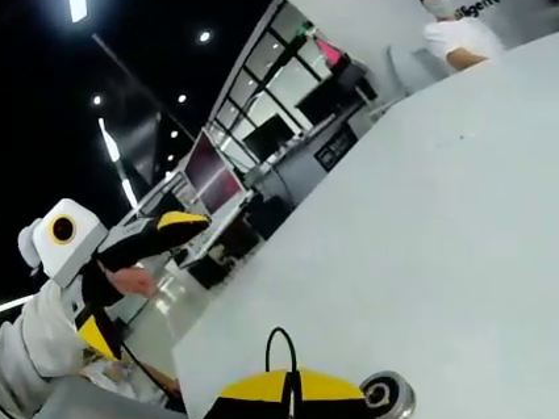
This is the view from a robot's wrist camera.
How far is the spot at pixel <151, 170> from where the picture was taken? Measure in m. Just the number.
0.898
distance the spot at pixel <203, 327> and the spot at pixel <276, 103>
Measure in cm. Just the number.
376.6
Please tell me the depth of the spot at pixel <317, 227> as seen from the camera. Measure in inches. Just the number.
21.4
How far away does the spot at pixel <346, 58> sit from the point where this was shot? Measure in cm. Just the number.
207.2
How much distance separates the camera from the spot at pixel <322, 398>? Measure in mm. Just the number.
72
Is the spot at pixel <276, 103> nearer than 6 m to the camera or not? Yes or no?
Yes
